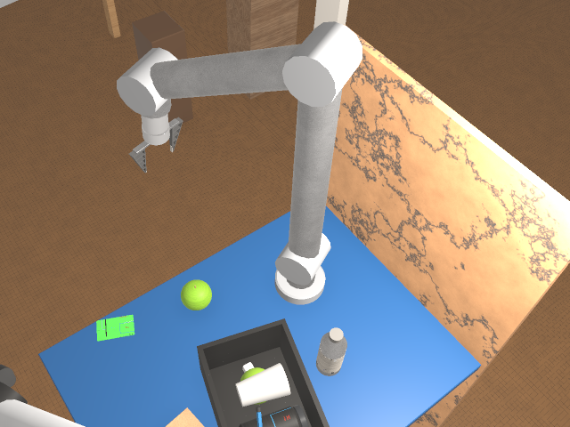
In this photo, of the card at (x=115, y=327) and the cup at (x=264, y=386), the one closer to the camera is the cup.
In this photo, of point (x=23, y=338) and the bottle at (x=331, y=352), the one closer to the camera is the bottle at (x=331, y=352).
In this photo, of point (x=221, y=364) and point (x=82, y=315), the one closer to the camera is point (x=221, y=364).
